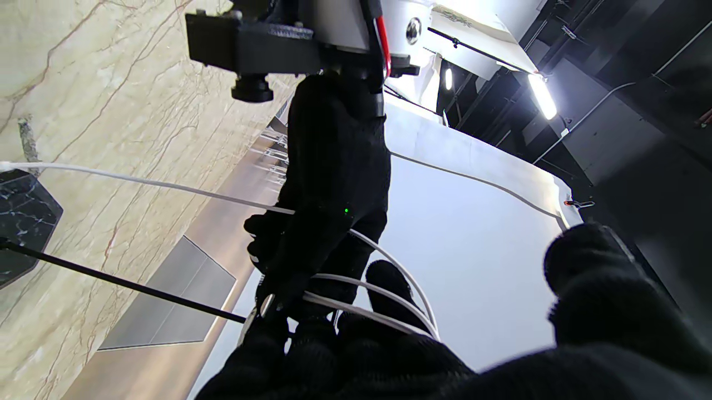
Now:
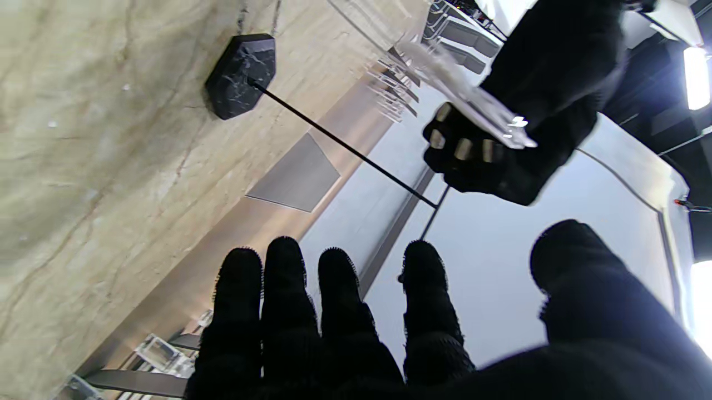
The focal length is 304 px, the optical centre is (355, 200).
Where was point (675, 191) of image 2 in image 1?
[561, 194]
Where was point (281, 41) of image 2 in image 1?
[60, 168]
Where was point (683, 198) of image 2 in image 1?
[569, 198]
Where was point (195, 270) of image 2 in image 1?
out of view
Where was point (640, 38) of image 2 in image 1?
[492, 71]
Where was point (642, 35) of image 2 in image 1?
[493, 69]
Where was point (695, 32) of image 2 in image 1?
[529, 62]
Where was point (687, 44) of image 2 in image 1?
[527, 72]
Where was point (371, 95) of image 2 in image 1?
[260, 174]
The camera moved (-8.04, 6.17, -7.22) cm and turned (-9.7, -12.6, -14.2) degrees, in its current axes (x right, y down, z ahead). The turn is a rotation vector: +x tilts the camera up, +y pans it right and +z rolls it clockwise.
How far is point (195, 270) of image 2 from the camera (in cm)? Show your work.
In image 1: out of view, so can't triangulate
Depth ≈ 53.2 cm
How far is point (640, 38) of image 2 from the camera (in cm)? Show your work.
In image 1: (492, 71)
Lens distortion: small
Corrected for the turn = (492, 71) rotated by (9.7, 12.6, 14.2) degrees = (645, 36)
Shift in x = 645 - 640 = 5 px, too small to triangulate
Depth ≈ 373.4 cm
